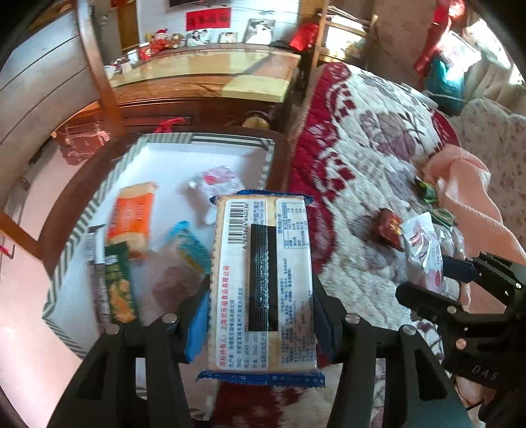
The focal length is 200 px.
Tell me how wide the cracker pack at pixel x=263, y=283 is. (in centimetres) That'd be about 5.3cm.
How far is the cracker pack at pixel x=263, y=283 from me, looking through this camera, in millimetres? Estimated at 101mm.
